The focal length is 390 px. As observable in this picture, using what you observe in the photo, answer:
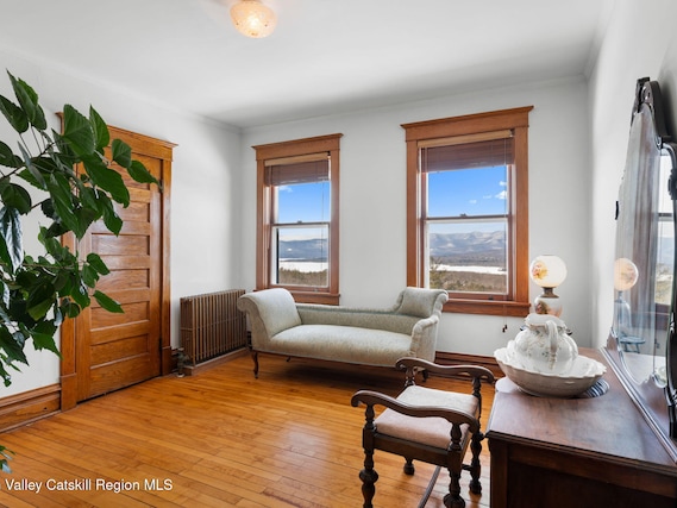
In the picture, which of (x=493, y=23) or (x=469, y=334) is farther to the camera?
(x=469, y=334)

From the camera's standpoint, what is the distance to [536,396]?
4.93 feet

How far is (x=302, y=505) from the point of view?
1.93 meters

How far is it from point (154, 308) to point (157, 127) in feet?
6.21

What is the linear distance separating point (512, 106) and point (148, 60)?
3.29m

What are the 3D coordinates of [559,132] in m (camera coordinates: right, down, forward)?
(2.03, -1.11, 3.58)

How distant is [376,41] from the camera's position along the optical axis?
2.89 metres

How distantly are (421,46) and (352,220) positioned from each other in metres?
1.94

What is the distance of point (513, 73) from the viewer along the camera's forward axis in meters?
3.46

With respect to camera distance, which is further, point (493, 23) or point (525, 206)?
point (525, 206)

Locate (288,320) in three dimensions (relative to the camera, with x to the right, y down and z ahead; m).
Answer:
(-0.54, 0.72, 4.16)

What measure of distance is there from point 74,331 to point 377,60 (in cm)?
342

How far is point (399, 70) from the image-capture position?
3.40 metres

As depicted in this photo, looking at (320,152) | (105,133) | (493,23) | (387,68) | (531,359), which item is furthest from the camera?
(320,152)

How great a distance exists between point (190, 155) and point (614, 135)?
3957 mm

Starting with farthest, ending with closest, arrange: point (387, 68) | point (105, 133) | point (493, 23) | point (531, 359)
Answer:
point (387, 68) → point (493, 23) → point (531, 359) → point (105, 133)

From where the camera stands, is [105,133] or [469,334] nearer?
[105,133]

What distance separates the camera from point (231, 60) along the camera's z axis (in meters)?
3.18

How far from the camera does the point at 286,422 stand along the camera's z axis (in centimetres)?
287

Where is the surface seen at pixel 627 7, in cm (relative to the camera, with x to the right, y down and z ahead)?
(151, -129, 205)

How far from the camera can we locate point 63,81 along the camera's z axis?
3234 millimetres

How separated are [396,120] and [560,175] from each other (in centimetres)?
171

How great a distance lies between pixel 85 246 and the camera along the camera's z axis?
3.25m
